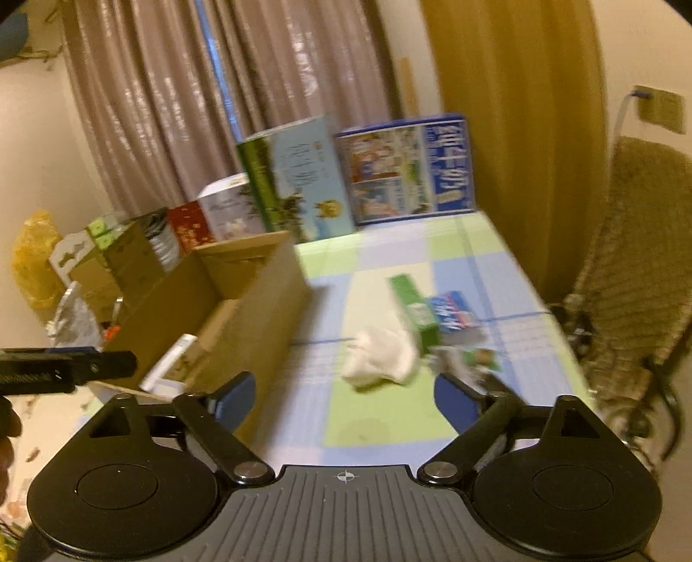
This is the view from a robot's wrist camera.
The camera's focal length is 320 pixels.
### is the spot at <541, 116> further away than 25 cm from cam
yes

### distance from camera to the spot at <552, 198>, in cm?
74.6 cm

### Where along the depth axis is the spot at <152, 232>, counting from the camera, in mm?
1433 mm

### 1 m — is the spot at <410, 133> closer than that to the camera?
yes

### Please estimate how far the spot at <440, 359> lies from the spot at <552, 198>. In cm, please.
69.8 cm

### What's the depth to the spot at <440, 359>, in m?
0.373 m

